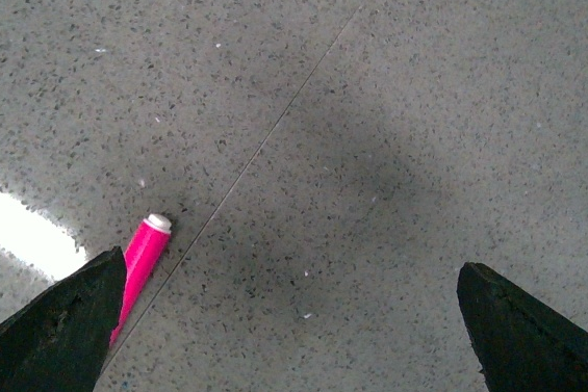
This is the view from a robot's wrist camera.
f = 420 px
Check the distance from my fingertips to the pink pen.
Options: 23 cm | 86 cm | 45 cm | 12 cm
12 cm
